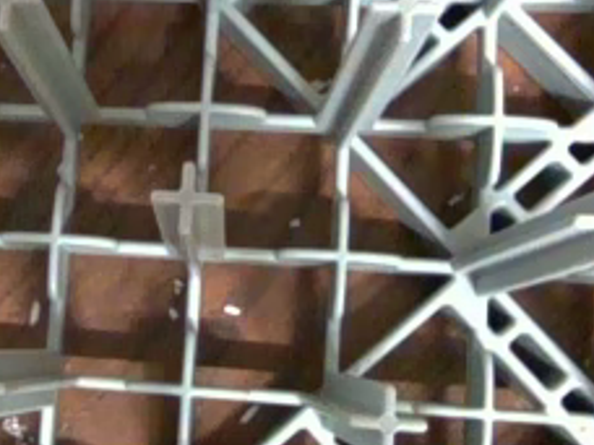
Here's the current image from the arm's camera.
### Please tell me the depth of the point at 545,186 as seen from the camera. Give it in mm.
246 mm

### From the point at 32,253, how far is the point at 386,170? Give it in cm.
10.5 cm

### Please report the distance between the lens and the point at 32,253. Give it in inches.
9.5 in

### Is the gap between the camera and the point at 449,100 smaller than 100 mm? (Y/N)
N

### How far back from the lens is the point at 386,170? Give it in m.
0.249 m

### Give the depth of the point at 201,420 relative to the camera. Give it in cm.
23.5 cm

